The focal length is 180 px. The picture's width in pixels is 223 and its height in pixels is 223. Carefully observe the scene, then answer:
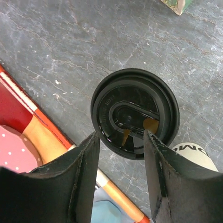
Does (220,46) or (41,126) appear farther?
(41,126)

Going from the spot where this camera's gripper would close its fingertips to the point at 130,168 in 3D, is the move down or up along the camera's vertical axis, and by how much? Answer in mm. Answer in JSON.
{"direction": "down", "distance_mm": 82}

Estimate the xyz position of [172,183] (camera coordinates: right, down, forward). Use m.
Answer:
(0.021, 0.025, 0.062)

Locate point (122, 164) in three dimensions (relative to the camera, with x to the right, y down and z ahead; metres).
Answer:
(0.020, 0.094, 0.324)

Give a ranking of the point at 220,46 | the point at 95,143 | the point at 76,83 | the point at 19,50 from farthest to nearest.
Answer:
the point at 19,50 → the point at 76,83 → the point at 220,46 → the point at 95,143

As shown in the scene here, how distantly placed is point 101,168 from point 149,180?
0.238 metres

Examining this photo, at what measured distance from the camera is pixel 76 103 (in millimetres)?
322

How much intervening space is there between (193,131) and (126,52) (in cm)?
15.6

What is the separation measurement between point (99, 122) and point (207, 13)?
0.646 feet

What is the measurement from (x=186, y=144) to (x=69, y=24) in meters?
0.260

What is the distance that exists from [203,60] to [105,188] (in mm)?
268

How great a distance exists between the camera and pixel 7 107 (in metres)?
0.372

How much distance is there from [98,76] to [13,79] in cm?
17.2

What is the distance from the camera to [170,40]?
247 mm

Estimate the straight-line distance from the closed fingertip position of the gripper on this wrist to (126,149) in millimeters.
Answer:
31

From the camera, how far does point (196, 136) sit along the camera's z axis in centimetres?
26.8

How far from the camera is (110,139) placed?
0.591 ft

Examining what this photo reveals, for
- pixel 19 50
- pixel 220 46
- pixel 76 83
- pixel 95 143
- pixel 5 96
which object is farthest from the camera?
pixel 5 96

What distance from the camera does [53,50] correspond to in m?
0.310

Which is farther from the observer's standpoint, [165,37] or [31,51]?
[31,51]

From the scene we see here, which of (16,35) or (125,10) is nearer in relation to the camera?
(125,10)

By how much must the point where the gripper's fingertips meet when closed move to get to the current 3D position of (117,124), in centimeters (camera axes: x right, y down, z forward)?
(-0.3, -0.7, 2.2)

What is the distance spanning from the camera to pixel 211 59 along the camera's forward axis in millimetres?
236

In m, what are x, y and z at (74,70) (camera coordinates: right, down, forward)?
(-0.061, -0.068, 0.307)

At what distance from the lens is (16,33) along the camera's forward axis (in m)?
0.326

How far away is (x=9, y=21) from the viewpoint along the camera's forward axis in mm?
324

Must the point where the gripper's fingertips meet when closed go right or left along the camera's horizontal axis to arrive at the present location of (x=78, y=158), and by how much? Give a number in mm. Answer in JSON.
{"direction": "left", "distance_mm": 25}
